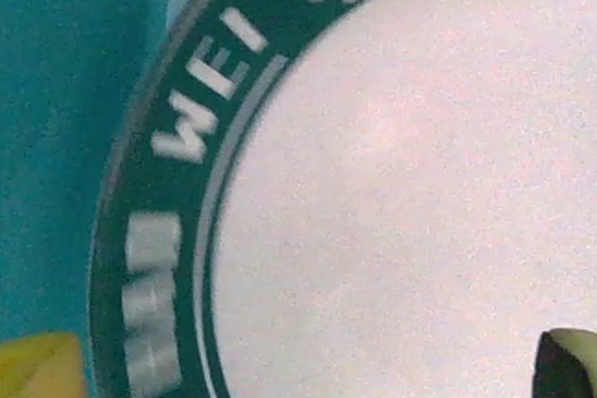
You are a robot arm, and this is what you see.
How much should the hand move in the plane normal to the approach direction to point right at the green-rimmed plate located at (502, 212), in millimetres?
Right: 46 millimetres and down: 23 millimetres.
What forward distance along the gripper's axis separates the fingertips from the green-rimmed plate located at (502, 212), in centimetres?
7.0 centimetres.
